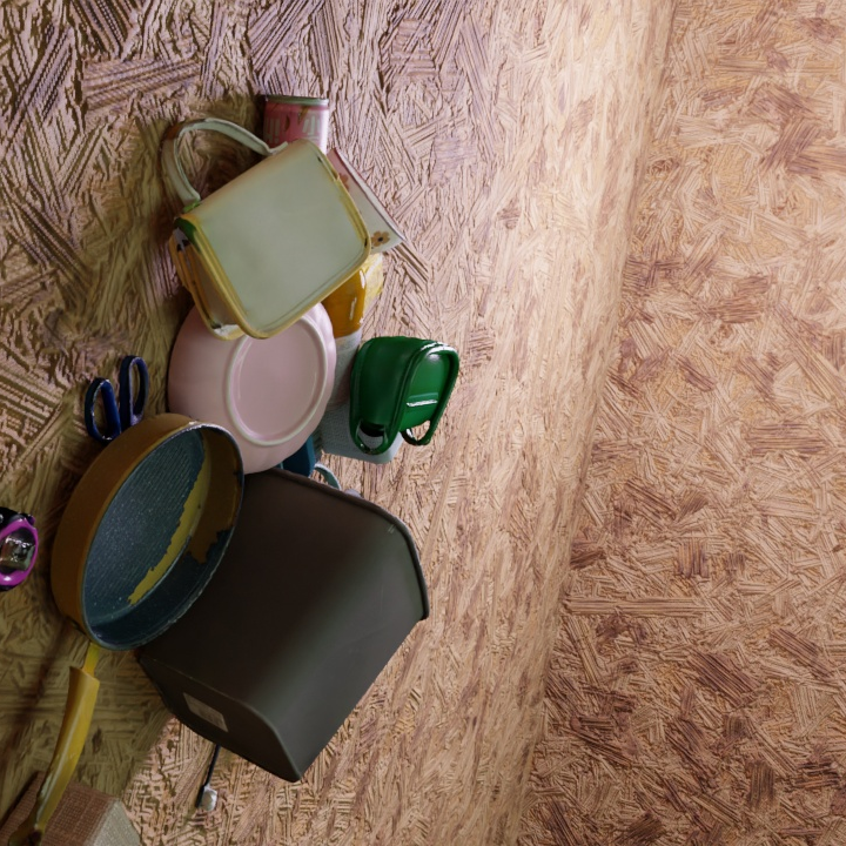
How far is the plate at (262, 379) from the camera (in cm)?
96.0
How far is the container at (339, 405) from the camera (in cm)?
119.4
